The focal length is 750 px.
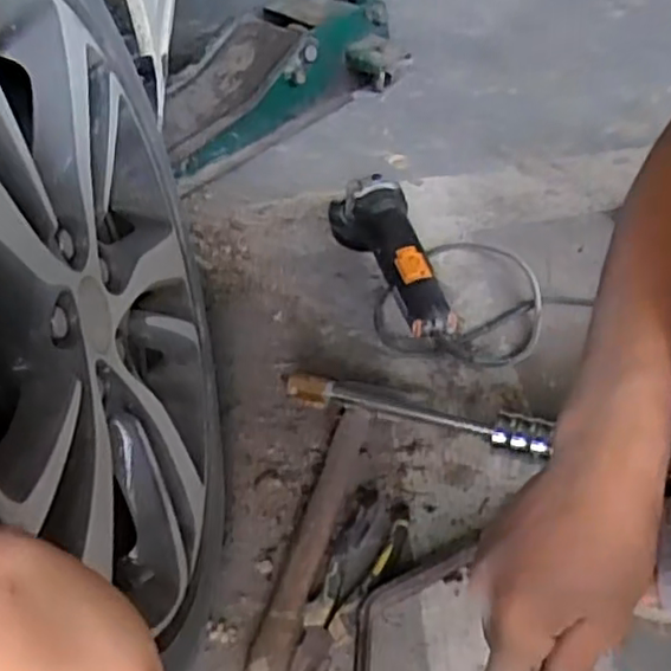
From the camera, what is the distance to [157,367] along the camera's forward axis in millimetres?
706

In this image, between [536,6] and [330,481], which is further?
[536,6]

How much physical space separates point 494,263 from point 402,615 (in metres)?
0.497

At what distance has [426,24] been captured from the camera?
1.743 m

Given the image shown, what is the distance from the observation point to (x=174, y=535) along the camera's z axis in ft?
1.913

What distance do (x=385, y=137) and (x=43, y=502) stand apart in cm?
103.3

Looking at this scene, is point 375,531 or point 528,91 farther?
point 528,91

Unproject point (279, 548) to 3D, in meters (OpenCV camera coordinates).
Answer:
(-0.051, 0.204, 0.730)

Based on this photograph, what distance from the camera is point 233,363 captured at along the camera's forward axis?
93.2cm

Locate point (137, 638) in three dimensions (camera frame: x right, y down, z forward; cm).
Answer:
(-4.7, 7.3, 18.5)

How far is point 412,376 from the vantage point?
86.4cm

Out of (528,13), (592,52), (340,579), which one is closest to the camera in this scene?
(340,579)

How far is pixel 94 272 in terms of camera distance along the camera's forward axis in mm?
544

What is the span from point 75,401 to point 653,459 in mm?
336

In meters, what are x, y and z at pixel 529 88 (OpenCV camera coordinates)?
(0.353, -0.446, 1.335)

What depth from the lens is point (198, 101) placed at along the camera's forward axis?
130.7cm

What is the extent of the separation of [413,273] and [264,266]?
252mm

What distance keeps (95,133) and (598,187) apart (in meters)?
0.734

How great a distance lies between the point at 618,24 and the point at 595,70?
8.35 inches

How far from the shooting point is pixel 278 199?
3.907 ft

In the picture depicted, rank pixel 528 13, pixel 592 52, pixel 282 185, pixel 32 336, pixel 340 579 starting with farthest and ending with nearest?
pixel 528 13 > pixel 592 52 > pixel 282 185 > pixel 340 579 > pixel 32 336

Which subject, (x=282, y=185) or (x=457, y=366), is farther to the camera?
(x=282, y=185)

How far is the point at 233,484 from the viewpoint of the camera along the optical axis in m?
0.797
